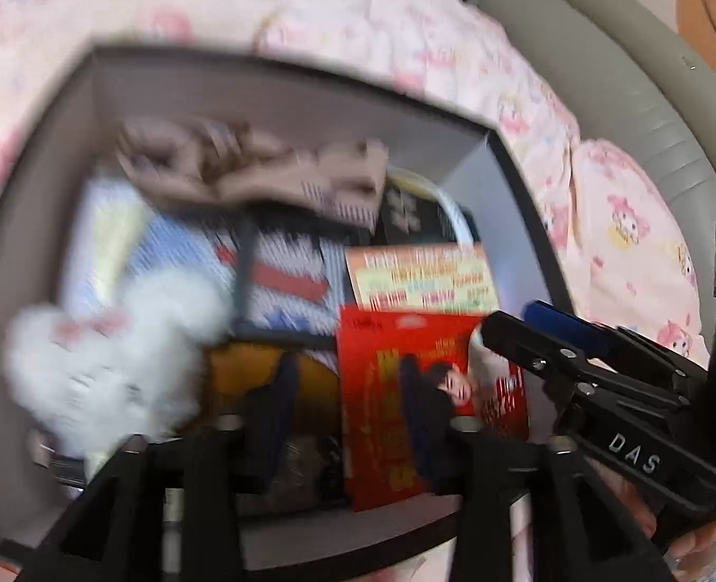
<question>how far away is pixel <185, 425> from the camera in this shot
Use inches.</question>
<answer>4.2 inches.</answer>
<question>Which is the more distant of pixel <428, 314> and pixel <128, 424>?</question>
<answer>Pixel <428, 314>.</answer>
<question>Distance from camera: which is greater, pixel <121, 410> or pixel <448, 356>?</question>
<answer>Pixel <448, 356>.</answer>
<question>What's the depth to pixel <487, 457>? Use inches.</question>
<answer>2.6 inches.</answer>
